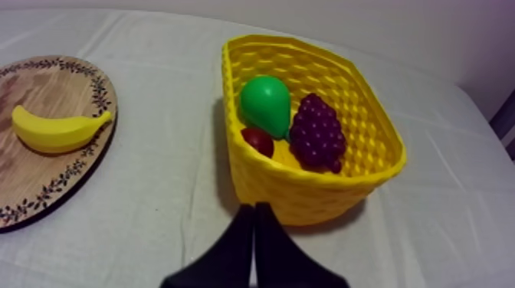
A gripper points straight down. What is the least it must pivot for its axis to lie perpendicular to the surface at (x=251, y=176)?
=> about 80°
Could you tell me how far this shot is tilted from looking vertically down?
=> about 44°
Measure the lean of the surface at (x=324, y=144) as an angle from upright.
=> about 52°
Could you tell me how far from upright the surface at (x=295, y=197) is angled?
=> about 4°
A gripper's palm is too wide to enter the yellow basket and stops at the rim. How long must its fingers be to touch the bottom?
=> about 4.0 in
